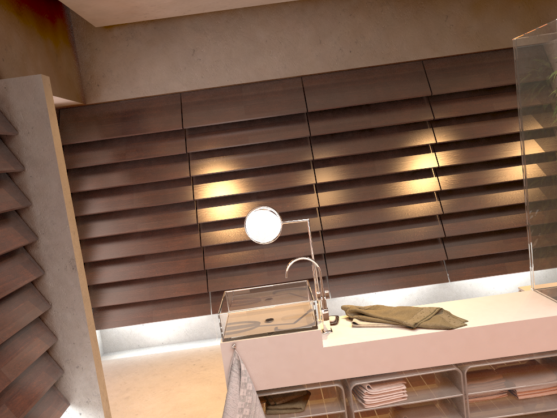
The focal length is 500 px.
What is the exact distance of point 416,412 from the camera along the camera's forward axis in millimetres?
2285

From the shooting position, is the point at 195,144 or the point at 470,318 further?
the point at 195,144

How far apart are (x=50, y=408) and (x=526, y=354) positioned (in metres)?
2.36

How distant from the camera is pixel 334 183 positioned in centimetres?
408

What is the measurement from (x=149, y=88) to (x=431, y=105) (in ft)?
7.35

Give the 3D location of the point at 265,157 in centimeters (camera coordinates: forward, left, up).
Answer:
(399, 11, 41)

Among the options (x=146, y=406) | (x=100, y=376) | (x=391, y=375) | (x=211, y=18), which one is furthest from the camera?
(x=211, y=18)

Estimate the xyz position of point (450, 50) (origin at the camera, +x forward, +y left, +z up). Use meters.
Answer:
(3.97, -1.36, 1.25)

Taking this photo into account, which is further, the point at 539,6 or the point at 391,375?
the point at 539,6

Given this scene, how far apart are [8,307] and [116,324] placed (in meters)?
1.74

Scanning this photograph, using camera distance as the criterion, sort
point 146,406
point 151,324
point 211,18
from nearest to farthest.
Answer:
point 146,406 < point 211,18 < point 151,324

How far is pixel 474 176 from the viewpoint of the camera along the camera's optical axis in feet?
13.3

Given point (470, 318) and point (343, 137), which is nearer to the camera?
point (470, 318)

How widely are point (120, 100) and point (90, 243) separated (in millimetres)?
1178

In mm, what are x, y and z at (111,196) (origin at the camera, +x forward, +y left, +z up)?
(4019, 1342, 98)

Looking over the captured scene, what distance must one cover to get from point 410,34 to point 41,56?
106 inches

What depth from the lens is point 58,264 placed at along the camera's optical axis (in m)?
2.72

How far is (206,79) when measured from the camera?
395 centimetres

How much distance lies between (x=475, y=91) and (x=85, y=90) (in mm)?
3092

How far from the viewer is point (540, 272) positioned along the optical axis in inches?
92.9

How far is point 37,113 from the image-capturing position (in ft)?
8.62

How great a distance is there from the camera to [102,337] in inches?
168

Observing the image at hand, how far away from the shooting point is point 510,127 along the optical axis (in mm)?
3995
